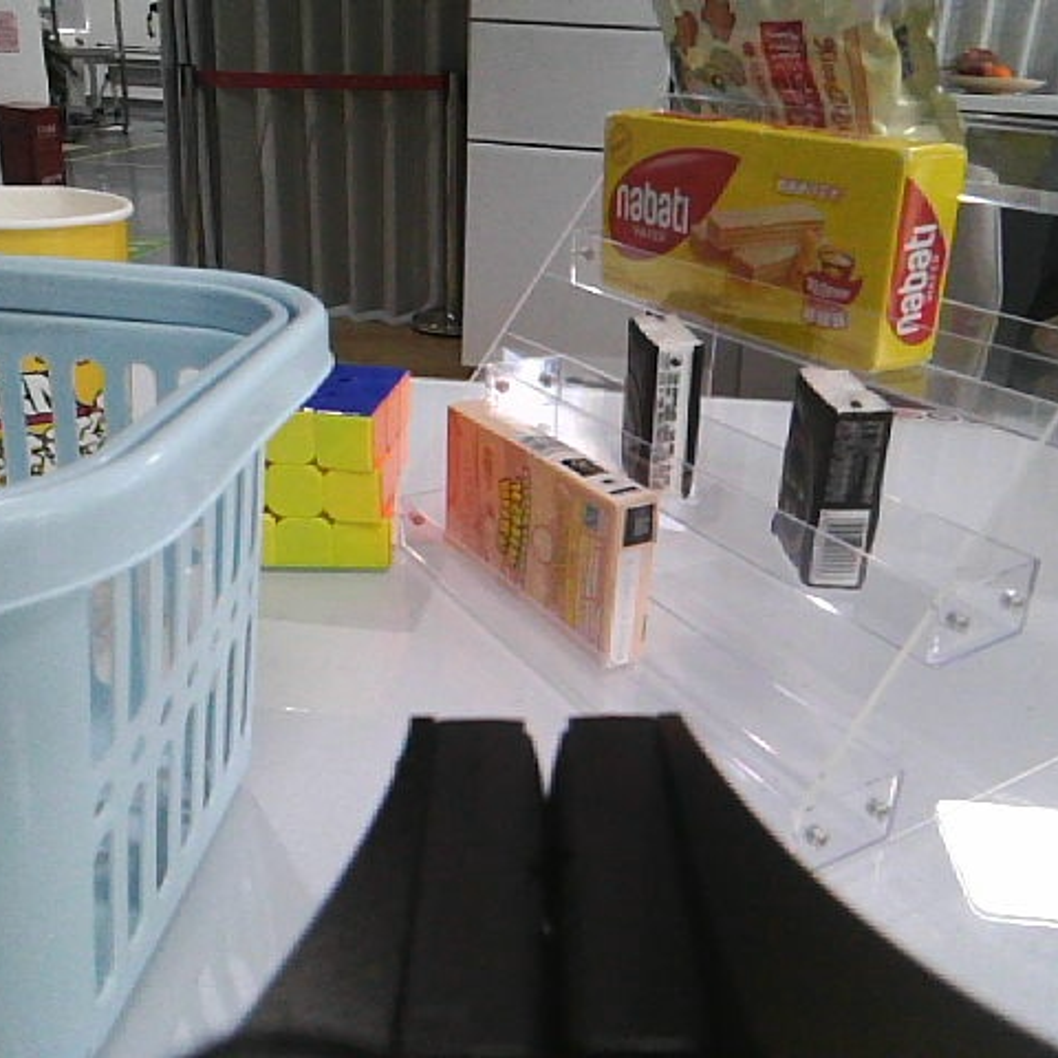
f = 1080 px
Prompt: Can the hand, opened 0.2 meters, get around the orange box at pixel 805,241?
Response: yes

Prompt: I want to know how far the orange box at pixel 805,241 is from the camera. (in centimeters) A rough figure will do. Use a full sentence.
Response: The orange box at pixel 805,241 has a depth from the camera of 46 centimeters.

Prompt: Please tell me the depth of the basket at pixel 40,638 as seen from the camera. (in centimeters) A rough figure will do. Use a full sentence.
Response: In this image, the depth of the basket at pixel 40,638 is roughly 21 centimeters.

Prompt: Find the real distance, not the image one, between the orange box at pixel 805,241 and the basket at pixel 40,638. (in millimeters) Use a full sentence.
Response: A straight line from the orange box at pixel 805,241 to the basket at pixel 40,638 would be 351 millimeters long.

